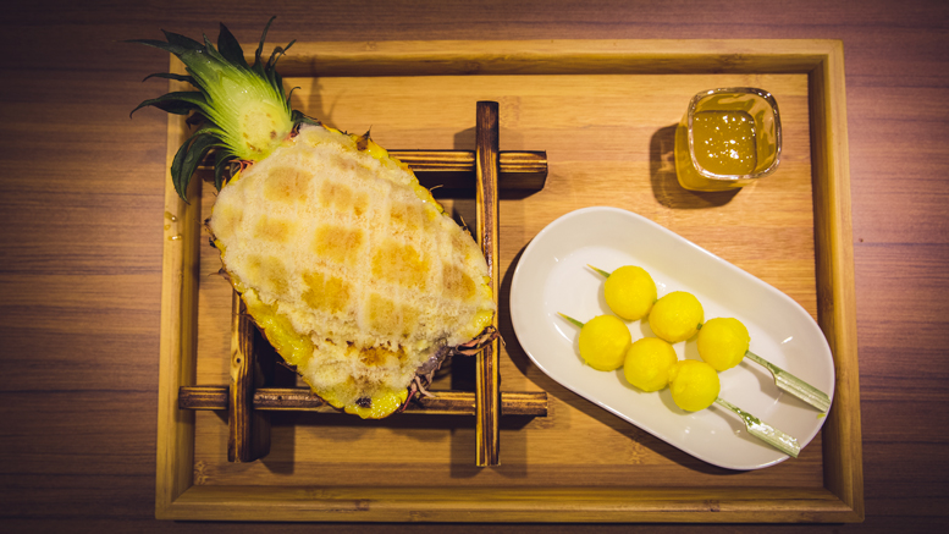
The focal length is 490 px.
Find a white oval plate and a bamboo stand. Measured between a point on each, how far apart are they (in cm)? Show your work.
White oval plate: pixel (672, 271), depth ≈ 29.1 cm
Bamboo stand: pixel (486, 391), depth ≈ 24.4 cm
Difference in the image plane ≈ 12.6 cm
Depth difference = 29.1 - 24.4 = 4.7 cm
Total distance = sqrt(difference in the image plane^2 + depth difference^2) = sqrt(12.6^2 + 4.7^2) = 13.4 cm
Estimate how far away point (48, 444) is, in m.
0.306
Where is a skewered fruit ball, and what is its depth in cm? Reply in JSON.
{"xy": [605, 342], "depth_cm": 26.8}
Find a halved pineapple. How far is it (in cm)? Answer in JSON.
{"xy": [326, 237], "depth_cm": 22.3}
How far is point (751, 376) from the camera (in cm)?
28.8
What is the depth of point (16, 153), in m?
0.309
